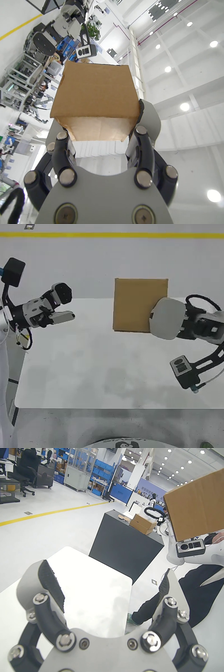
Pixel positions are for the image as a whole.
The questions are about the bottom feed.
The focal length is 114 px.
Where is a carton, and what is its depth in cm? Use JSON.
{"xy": [199, 505], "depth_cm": 15.0}
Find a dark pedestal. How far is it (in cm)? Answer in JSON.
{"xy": [124, 544], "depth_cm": 129.2}
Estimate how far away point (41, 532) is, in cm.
196.6
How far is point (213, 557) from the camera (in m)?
0.44
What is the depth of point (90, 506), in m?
4.20
